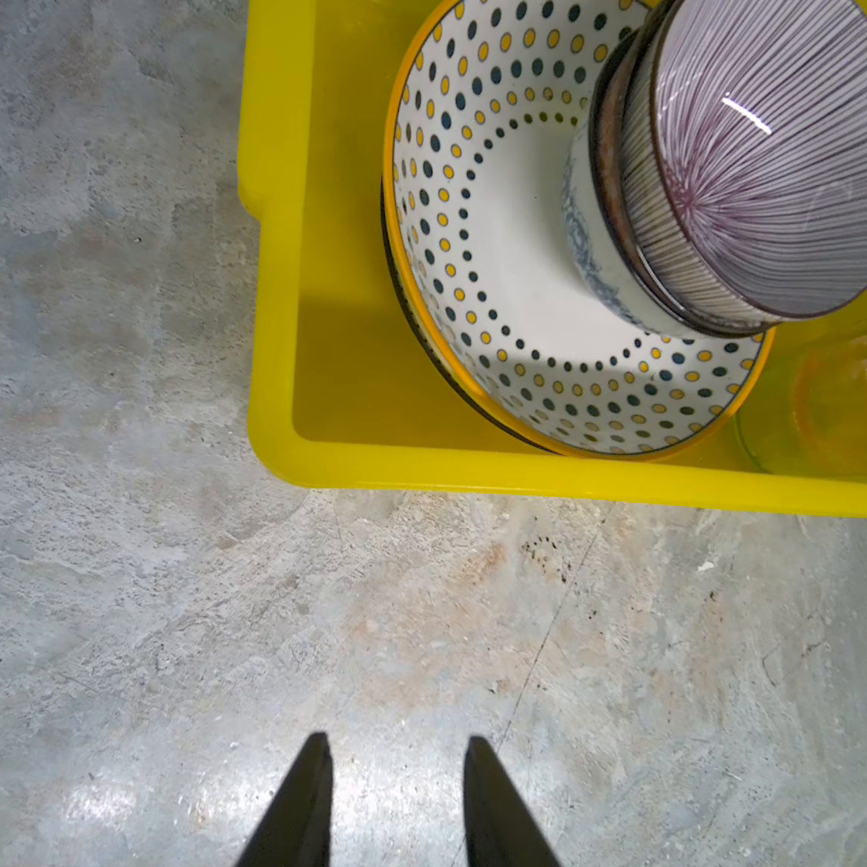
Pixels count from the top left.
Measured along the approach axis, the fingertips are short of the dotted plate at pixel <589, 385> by 17 centimeters.
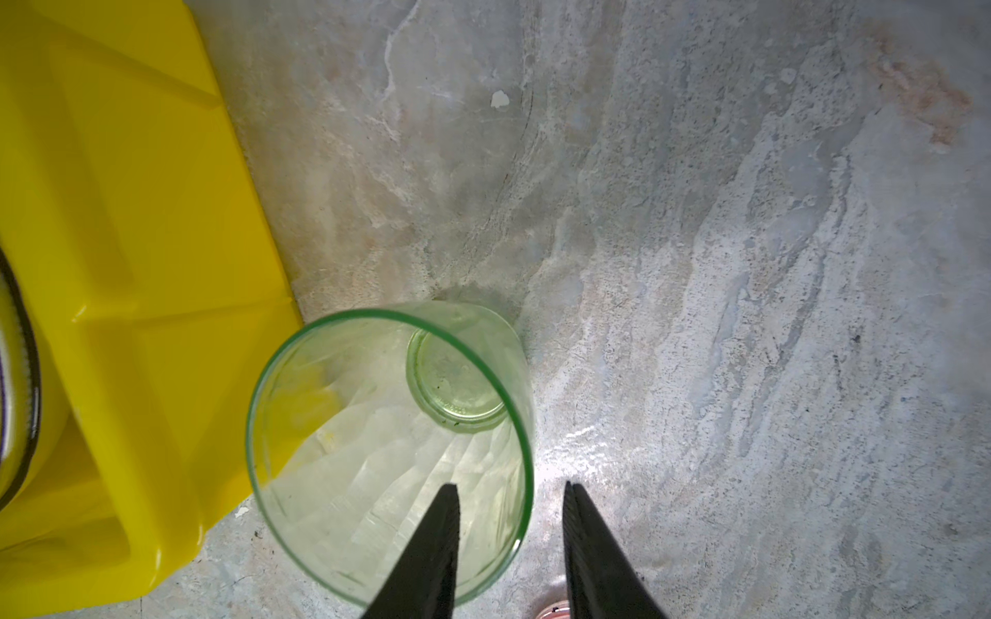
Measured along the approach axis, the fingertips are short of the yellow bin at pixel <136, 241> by 5 centimeters.
